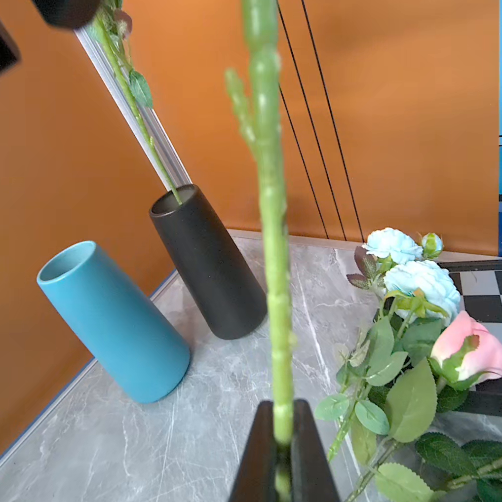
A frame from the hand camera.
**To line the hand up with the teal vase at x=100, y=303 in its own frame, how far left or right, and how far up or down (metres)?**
left by 0.210 / down by 0.152

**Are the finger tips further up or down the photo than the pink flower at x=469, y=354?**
Down.

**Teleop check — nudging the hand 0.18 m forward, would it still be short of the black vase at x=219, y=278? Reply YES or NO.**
YES.

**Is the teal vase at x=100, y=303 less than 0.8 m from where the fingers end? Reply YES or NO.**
YES.

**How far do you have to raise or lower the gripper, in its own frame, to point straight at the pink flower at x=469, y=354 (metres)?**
down by 0.127

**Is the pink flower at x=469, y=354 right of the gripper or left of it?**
right

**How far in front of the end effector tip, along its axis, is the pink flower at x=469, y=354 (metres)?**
0.147

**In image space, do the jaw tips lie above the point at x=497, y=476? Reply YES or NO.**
YES.

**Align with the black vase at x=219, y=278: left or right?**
left

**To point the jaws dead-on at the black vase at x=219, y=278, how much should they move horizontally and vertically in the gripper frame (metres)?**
left by 0.087 / down by 0.162

